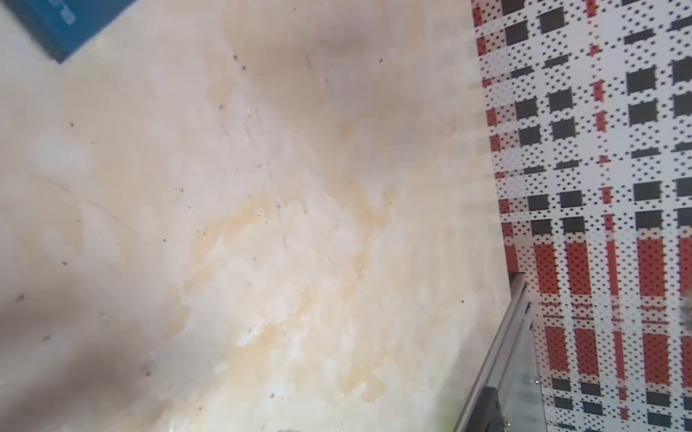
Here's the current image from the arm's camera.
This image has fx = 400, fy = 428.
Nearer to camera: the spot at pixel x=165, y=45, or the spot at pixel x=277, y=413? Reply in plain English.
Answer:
Looks like the spot at pixel x=165, y=45.
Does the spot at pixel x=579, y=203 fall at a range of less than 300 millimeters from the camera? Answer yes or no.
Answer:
no
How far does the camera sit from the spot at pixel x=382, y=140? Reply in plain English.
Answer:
Its depth is about 276 millimeters.
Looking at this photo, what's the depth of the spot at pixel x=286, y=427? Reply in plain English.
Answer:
That's 175 millimeters.
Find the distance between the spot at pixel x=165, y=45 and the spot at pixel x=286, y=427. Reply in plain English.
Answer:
They're about 157 millimeters apart.
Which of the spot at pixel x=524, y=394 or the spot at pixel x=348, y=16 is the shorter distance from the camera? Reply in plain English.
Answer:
I'd say the spot at pixel x=348, y=16.
